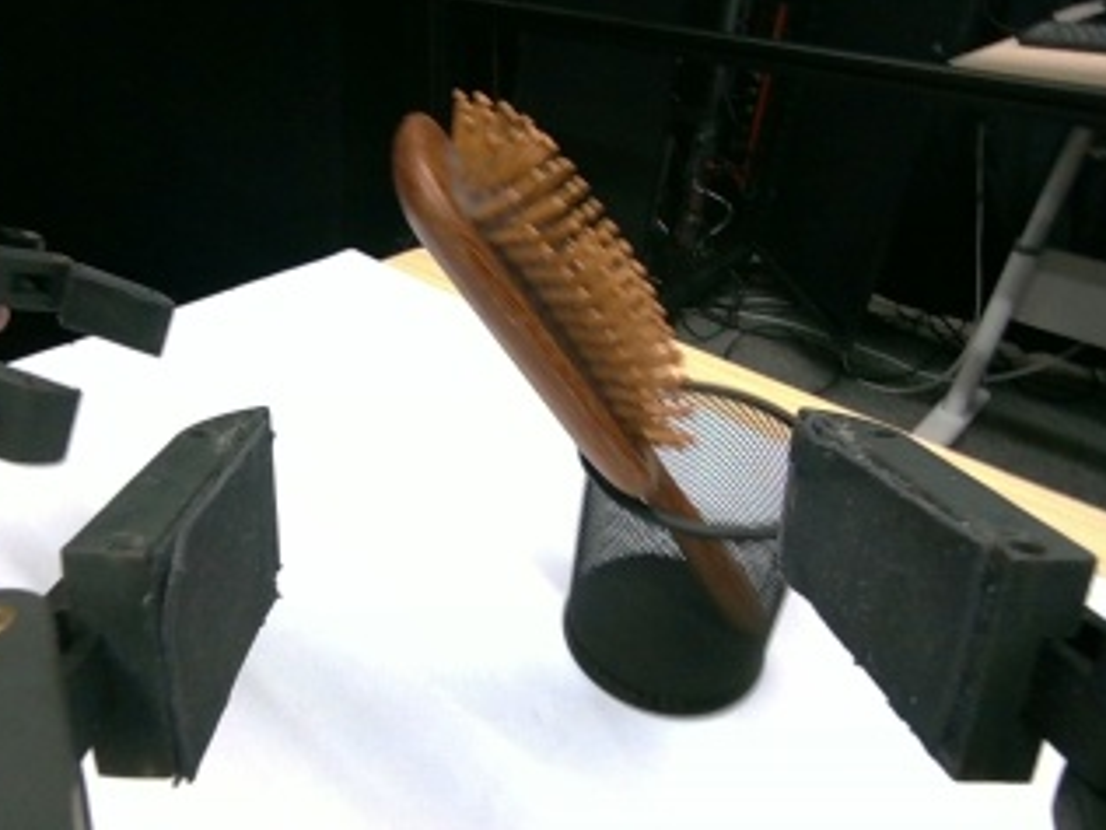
Operator: Quick one: is the wooden hairbrush under 90 mm wide? Write 1 for yes and 0 for no.
Robot: 1
Operator: In the real world, how long is the wooden hairbrush in mm?
Robot: 116 mm.
Operator: At what distance from the camera does the wooden hairbrush appear in mm?
Robot: 189 mm.
